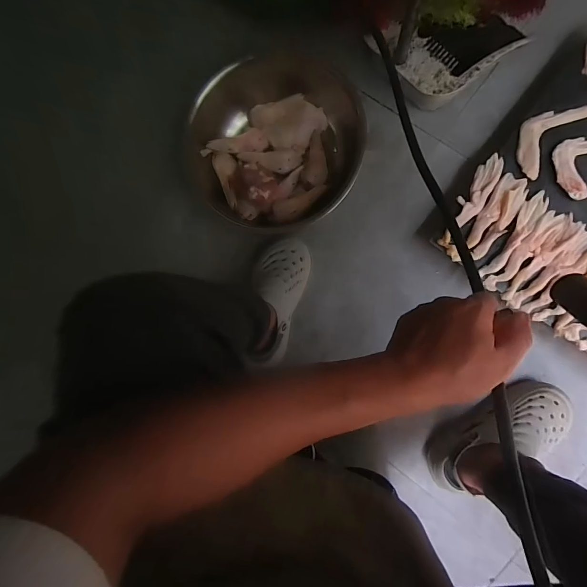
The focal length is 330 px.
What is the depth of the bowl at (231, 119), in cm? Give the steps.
Edges: (184, 142), (366, 142)
Actual size ~ 36.0 cm
Apparent size = 366 - 184 = 182 px
Depth = focal length * actual size / apparent size = 330 * 36.0 / 182 = 65.3 cm
